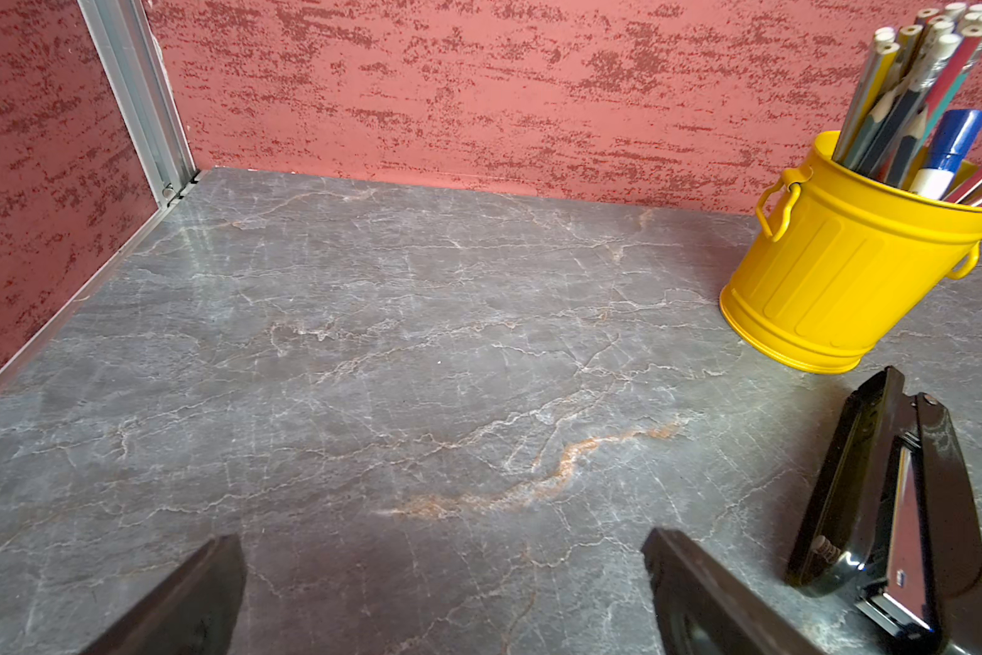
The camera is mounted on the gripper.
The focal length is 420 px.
the yellow pen bucket at (854, 249) vertical displacement from fingertip boresight, wrist camera:
Up 1.3 centimetres
the yellow pen bucket at (854, 249) horizontal side vs hand:
Right
left or right from the gripper to the black stapler at (888, 542):
Right
TCP advance needed to reach the black stapler at (888, 542):
5.7 centimetres
fingertip plane to the yellow pen bucket at (854, 249):
16.0 centimetres
